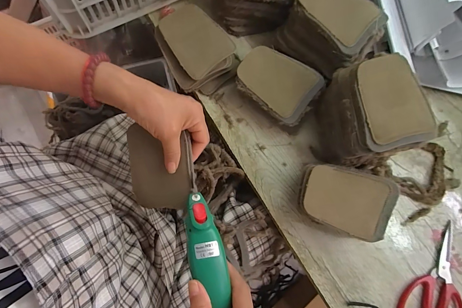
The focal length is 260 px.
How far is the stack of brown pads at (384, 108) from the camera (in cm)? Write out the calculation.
Edge pixels: (318, 141), (433, 112)
True size ≈ 18.1 cm
Apparent size = √((433 - 318)² + (141 - 112)²) = 119 px
Depth = focal length × true size / apparent size = 260 × 18.1 / 119 = 39.5 cm
